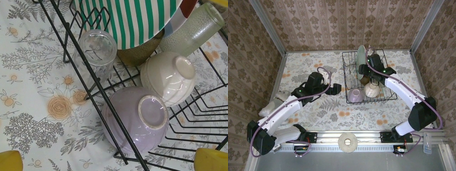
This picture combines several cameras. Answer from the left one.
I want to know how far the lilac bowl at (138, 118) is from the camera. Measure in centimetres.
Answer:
24.4 cm
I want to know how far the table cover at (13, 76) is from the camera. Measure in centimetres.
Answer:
27.8 cm
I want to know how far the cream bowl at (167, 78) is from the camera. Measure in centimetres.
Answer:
31.8 cm
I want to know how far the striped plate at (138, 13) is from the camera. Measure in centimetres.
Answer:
28.4 cm
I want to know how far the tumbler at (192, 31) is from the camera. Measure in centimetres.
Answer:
36.4 cm
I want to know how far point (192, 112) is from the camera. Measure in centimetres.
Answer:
41.8 cm
